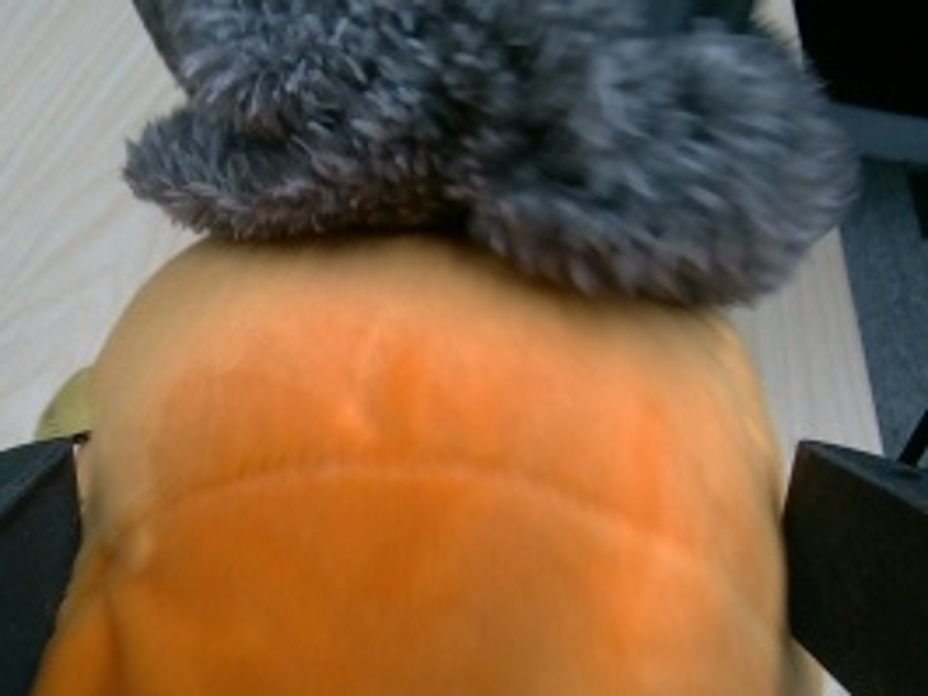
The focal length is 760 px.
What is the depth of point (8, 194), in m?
0.276
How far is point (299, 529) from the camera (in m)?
0.076
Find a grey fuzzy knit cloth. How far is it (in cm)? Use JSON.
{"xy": [600, 131], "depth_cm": 7.5}
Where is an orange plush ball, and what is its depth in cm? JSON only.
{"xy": [425, 631], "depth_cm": 7.2}
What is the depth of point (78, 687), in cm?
8.0
